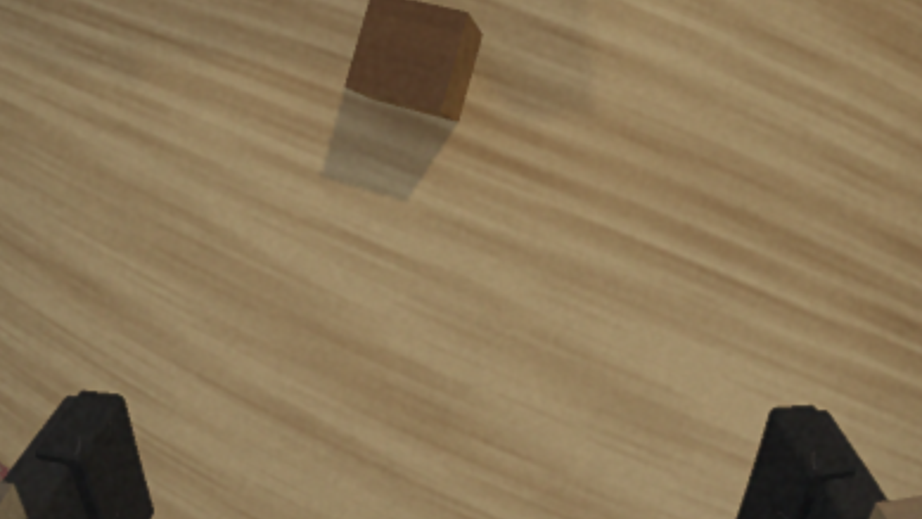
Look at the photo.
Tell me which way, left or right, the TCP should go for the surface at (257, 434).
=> left
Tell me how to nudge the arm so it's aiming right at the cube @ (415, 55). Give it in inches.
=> left: 0.4 inches / up: 1.6 inches
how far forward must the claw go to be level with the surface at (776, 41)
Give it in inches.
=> 4.9 inches
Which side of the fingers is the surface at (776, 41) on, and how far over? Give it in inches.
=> right: 3.8 inches
